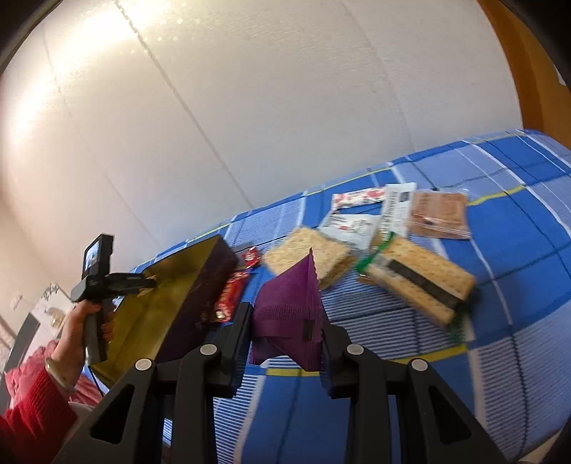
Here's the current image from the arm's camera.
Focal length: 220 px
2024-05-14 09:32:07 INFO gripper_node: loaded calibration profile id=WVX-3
Query: Depth-wise, the purple packet at (x=289, y=307) or the spot at pixel (x=253, y=201): which comes first?
Result: the purple packet at (x=289, y=307)
Query: Do you think the spot at pixel (x=449, y=237) or the spot at pixel (x=297, y=184) is closer to the camera?
Result: the spot at pixel (x=449, y=237)
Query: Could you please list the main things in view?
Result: Small packets, a container, striped cloth, black gripper
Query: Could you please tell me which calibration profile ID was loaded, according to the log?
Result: The loaded calibration profile ID was WVX-3.
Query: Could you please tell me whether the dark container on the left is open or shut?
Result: Open
Query: I'm trying to tell which is farther from the camera, the spot at pixel (x=322, y=425) or the spot at pixel (x=289, y=200).
Result: the spot at pixel (x=289, y=200)
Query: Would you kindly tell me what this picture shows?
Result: A black gripper is over a blue striped cloth scattered with small colourful packets, with a dark container with a gold inside on the left.
